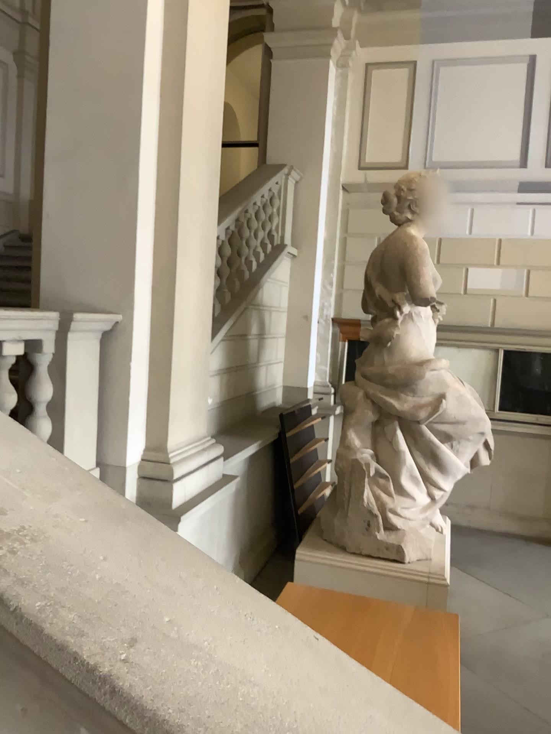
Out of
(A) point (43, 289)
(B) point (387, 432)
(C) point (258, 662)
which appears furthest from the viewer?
(B) point (387, 432)

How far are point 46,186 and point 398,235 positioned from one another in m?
2.78

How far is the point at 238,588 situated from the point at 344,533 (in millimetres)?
4247

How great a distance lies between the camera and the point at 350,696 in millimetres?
699

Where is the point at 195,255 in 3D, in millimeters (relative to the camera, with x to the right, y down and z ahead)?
(-463, -607, 3600)

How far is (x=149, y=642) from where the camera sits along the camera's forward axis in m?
0.62

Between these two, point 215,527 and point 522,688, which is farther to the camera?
point 522,688

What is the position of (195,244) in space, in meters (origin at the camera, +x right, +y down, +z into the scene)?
(-0.46, -0.67, 3.58)

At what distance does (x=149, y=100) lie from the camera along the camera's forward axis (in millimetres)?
3127

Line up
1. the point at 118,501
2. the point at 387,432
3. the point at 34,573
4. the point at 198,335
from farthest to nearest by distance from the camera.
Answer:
the point at 387,432 > the point at 198,335 > the point at 118,501 > the point at 34,573

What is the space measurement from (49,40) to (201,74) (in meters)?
0.80

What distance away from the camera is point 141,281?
330cm

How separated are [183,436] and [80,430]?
74cm

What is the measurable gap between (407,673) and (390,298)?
10.5ft

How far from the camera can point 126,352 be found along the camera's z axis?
329 cm

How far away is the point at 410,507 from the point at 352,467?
55cm

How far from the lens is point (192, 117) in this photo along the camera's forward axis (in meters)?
3.39

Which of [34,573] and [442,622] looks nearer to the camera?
[34,573]

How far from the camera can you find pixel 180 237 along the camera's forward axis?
11.5 ft

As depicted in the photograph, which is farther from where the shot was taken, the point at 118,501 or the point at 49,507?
the point at 118,501

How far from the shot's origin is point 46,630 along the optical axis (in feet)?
1.91

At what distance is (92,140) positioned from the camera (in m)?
3.19

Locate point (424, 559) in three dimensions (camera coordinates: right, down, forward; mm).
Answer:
(1182, 1576, 4844)
